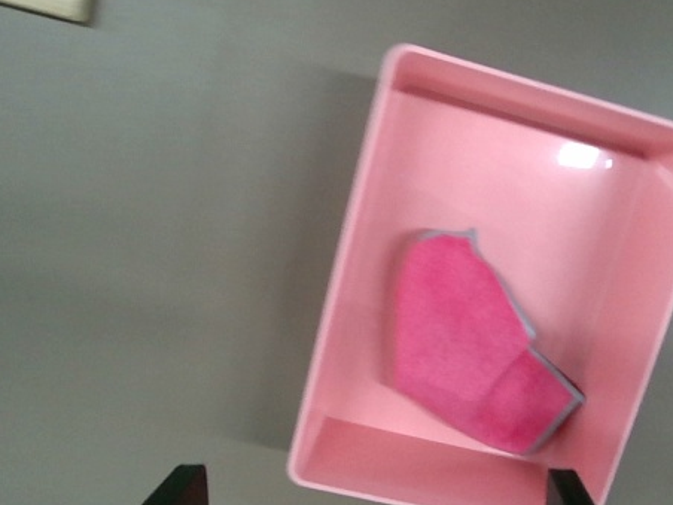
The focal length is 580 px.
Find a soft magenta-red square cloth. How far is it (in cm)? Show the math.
Location: (468, 362)
Edge pixels: (402, 264), (530, 452)
Apparent size = √((530 - 402)² + (452 - 264)²) = 227 px
Real size ≈ 21.3 cm
Distance = focal length · real size / apparent size = 580 · 21.3 / 227 = 54.4 cm
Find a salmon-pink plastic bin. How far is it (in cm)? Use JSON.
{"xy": [584, 194], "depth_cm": 49.9}
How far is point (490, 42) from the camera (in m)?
0.471
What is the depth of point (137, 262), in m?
0.488
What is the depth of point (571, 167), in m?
0.493
